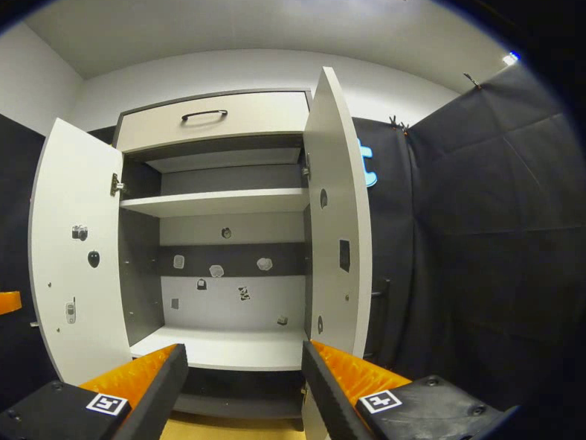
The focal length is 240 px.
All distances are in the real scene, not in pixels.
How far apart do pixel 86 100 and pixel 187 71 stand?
71.3 centimetres

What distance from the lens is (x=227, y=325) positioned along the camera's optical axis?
690mm

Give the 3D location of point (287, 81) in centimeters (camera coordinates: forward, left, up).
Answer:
(115.9, -1.7, 90.0)

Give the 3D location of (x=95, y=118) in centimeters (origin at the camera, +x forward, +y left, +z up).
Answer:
(92.0, 110.1, 73.9)

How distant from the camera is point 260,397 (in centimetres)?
51.5

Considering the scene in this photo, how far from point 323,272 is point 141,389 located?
0.348 m

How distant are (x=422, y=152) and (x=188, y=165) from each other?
98.4 centimetres

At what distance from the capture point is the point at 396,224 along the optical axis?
36.68 inches

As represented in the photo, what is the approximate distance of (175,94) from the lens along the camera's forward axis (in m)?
1.033

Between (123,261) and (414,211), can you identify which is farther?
(414,211)

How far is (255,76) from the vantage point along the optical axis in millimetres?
1137

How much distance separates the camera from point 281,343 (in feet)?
1.945

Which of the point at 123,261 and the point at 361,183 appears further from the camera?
the point at 123,261

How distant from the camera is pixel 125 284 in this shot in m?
0.457

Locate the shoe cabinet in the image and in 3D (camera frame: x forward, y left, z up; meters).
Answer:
[212,118], at (0.485, 0.173, 0.274)

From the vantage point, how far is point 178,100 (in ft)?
1.607

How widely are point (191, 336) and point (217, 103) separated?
2.439 feet

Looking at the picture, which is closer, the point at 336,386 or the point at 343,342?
the point at 336,386
